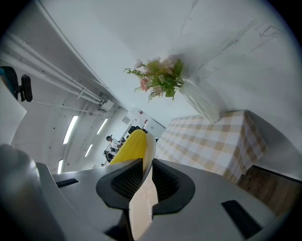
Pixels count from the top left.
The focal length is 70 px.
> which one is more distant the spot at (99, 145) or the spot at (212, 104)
the spot at (99, 145)
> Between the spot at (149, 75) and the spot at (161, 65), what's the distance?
about 5.7 cm
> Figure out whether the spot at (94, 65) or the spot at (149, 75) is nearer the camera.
the spot at (149, 75)
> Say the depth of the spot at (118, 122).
about 427.2 cm
